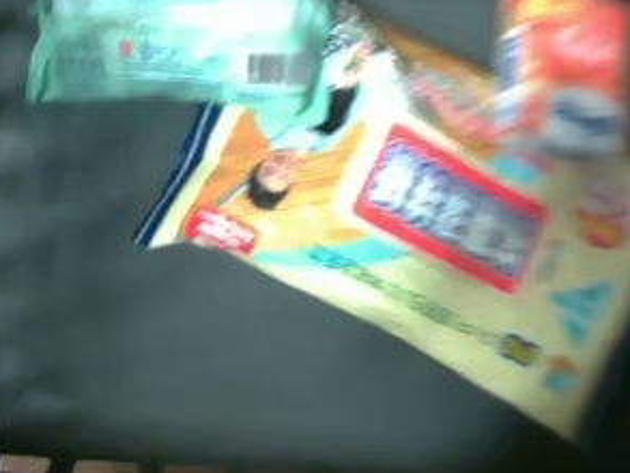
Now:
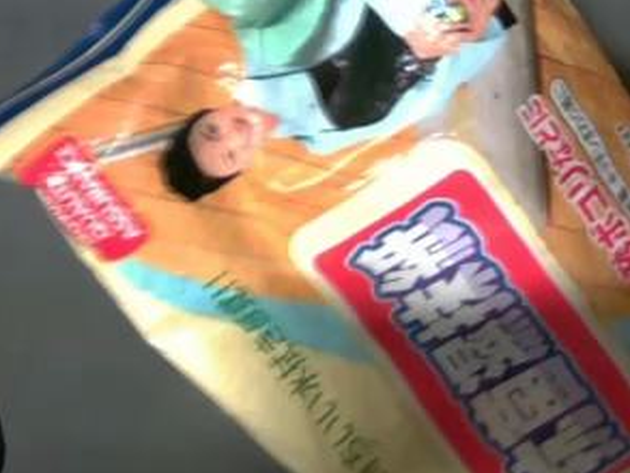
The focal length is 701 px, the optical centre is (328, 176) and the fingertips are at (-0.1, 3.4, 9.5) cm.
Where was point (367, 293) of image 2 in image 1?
[384, 214]
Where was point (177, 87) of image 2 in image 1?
[243, 159]
